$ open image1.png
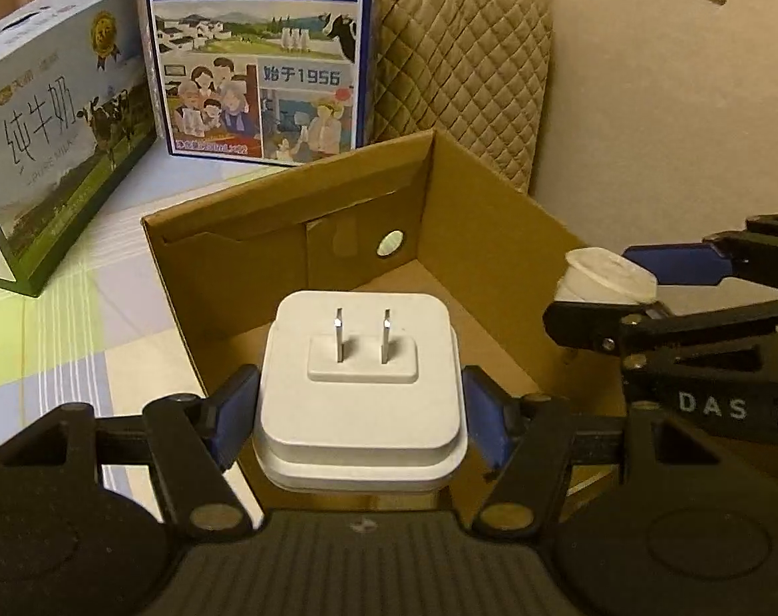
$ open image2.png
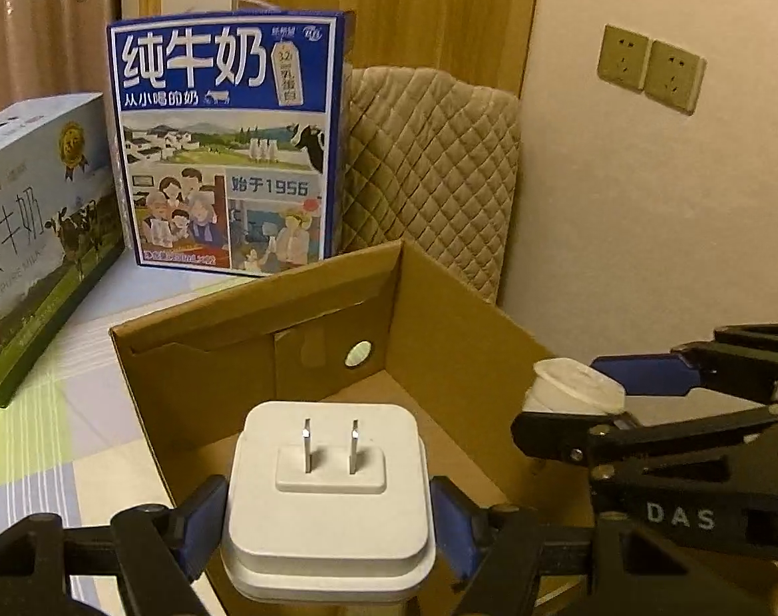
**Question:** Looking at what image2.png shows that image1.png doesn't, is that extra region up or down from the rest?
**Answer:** Up

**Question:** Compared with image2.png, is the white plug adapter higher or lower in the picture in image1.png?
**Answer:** Higher

